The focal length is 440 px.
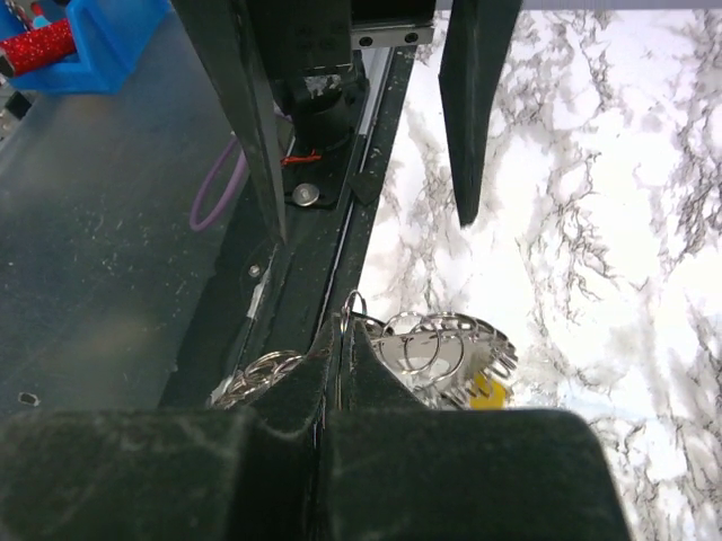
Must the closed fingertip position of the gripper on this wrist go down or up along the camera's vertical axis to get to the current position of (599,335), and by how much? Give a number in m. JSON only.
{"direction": "down", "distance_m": 0.033}

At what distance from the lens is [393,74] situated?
567 millimetres

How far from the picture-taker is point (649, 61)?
51.3 cm

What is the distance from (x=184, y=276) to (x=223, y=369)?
0.12 m

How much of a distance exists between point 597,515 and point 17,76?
72.6 cm

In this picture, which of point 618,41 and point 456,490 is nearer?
point 456,490

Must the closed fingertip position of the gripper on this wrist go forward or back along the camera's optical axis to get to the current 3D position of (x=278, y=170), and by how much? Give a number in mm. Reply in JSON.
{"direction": "forward", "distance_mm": 20}

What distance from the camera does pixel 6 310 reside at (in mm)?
473

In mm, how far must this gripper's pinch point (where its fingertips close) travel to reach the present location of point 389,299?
270

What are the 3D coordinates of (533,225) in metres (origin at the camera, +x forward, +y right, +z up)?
(0.432, 0.165, 0.046)

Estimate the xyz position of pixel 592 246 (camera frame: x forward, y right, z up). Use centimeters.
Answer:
(41.3, 21.5, 2.5)

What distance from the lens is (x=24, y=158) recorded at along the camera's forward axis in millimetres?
587

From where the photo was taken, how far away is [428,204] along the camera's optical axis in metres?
0.46

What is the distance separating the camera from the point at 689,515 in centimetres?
30.7

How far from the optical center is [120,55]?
24.11 inches

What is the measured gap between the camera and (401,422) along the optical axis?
0.110 ft

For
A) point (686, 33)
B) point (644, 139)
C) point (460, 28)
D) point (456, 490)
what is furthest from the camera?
point (686, 33)

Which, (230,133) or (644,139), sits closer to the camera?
(644,139)

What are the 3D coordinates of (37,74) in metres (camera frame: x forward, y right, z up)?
(0.583, -0.435, 0.264)

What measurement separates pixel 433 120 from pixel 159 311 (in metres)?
0.37

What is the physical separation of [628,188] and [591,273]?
0.11 meters

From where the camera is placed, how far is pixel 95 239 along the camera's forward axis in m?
0.50

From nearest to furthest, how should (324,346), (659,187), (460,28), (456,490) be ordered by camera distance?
(456,490) → (324,346) → (460,28) → (659,187)

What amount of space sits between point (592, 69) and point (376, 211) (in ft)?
1.04

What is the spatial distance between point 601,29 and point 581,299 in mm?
380

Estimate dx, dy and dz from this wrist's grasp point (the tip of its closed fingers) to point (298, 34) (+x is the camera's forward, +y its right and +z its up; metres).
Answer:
(0.023, -0.020, 0.113)
